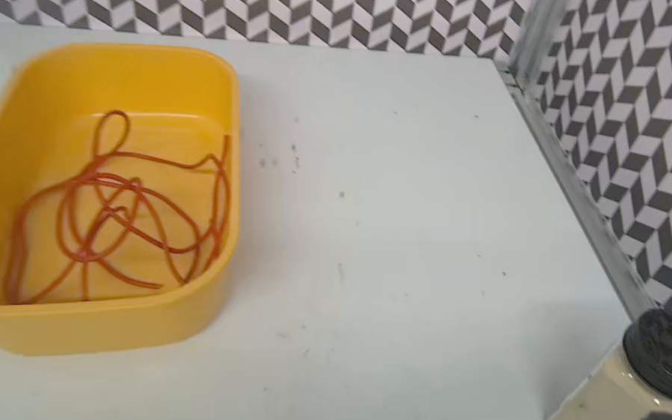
- In the actual world, the jar seen at (604,412) is how far from the spot at (635,180)?
- 27.8 centimetres.
- how far away is the jar seen at (604,412) from the camera in this shot
- 27.1 centimetres.
- how far apart the spot at (528,140) and the spot at (18,235)
- 47.2 centimetres.
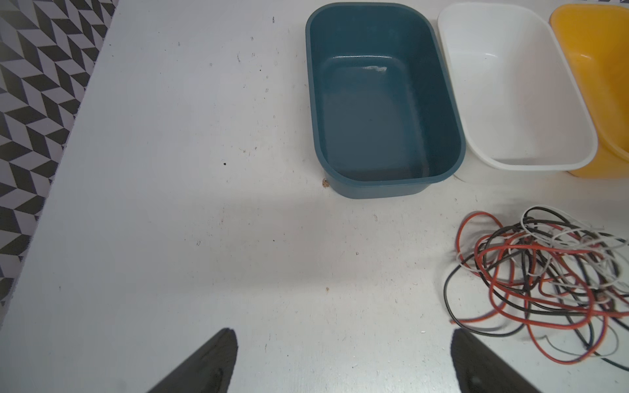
- In the actual world, the matte white tabletop seen at (170,204) is how far from the spot at (500,171)?
- 39.8 centimetres.
- how far away is the matte white tabletop seen at (170,204) from the camera in this shot
- 26.6 centimetres.
- how far apart the spot at (132,131) and the spot at (191,301)
- 23.2 centimetres.
